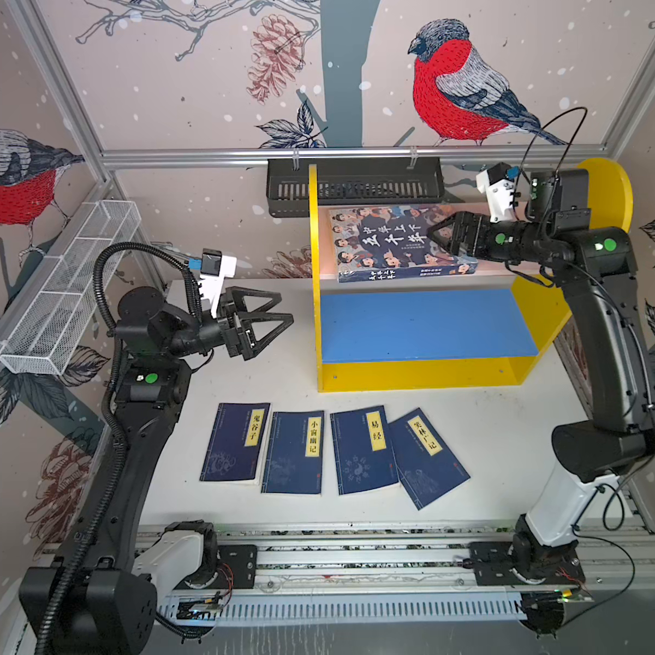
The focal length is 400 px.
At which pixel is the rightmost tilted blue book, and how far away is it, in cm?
(424, 462), 85.8 cm
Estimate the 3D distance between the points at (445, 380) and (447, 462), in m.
0.206
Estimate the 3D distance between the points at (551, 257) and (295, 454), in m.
0.642
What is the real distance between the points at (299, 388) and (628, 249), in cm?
72.4
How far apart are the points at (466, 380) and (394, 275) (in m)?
0.474
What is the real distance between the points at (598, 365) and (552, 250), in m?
0.147
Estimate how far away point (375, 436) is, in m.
0.888
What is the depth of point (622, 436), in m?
0.433
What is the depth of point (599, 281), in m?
0.460
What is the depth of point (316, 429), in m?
0.905
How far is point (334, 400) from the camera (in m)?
0.971
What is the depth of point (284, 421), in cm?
92.6
